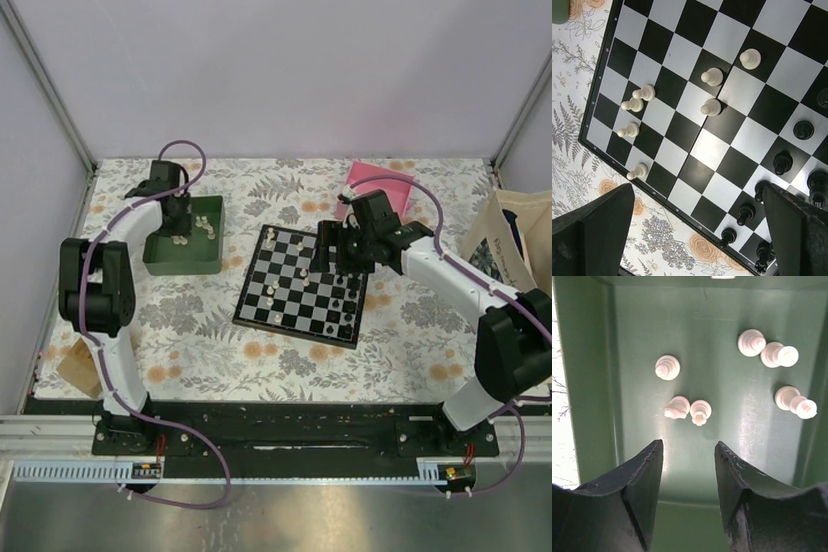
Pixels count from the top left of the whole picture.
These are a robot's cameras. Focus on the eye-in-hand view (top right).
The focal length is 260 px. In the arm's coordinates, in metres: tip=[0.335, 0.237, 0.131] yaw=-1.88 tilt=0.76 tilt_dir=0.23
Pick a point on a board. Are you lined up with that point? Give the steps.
Board: at (750, 137)
Spot straight below the gripper: (746, 153)
Error right in the picture: about 0.002 m
Error up in the picture: about 0.015 m
Picture right, in the arm's axes = (cos(yaw), sin(yaw)) = (cos(-1.88), sin(-1.88)) = (-0.304, -0.953)
Picture up, in the arm's axes = (-sin(yaw), cos(yaw)) = (0.953, -0.304)
Move = error right * picture right + error up * picture up = 0.002 * (-0.304, -0.953) + 0.015 * (0.953, -0.304) = (0.014, -0.006) m
Target = tip + move = (0.335, 0.237) + (0.014, -0.006) = (0.349, 0.231) m
Length of the move = sqrt(0.014^2 + (-0.006)^2) = 0.015 m
Lined up (within 0.02 m)? 0.015 < 0.02, so yes
